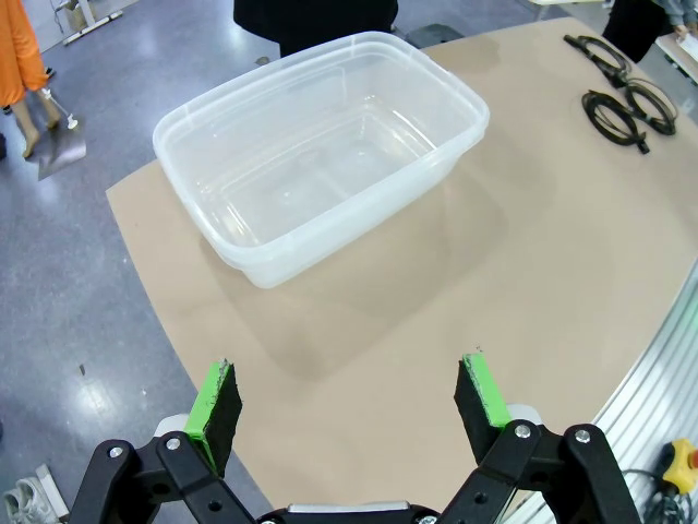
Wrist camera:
<question>The spot at pixel (29, 325) vs the desk near (468, 285), which is nearer the lens?</question>
<answer>desk near (468, 285)</answer>
<question>The spot at pixel (46, 376) vs the spot at pixel (217, 31), which is nearer the lens?</question>
<answer>spot at pixel (46, 376)</answer>
<question>The spot at pixel (603, 233) vs the spot at pixel (46, 487), which is nearer the lens?</question>
<answer>spot at pixel (603, 233)</answer>
<question>what depth is the spot at pixel (630, 368) at
(Unit: cm)</question>
<answer>40</answer>
<question>The spot at pixel (525, 218) — depth (cm)?</question>
<answer>48</answer>
